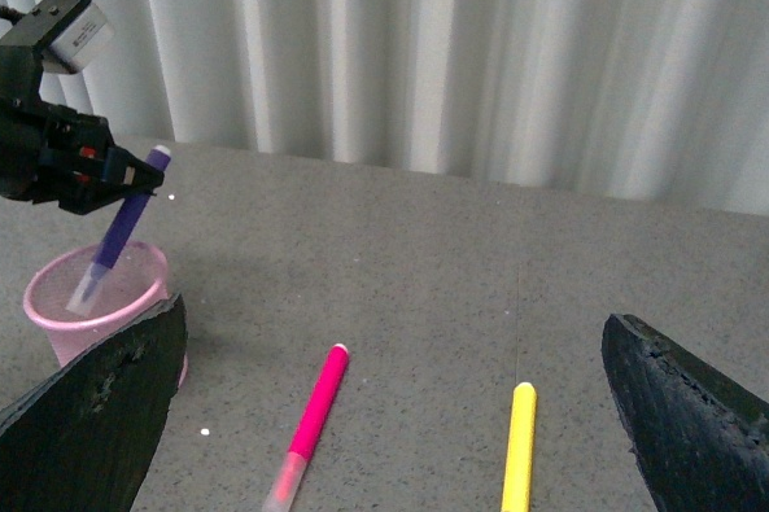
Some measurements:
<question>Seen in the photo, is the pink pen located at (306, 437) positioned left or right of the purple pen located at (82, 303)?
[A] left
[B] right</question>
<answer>B</answer>
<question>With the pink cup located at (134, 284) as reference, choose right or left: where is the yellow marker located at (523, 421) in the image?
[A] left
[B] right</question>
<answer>B</answer>
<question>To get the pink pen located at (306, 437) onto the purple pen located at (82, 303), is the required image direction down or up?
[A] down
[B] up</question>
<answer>B</answer>
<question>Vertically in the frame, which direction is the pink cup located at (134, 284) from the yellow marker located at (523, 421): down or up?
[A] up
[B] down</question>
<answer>A</answer>
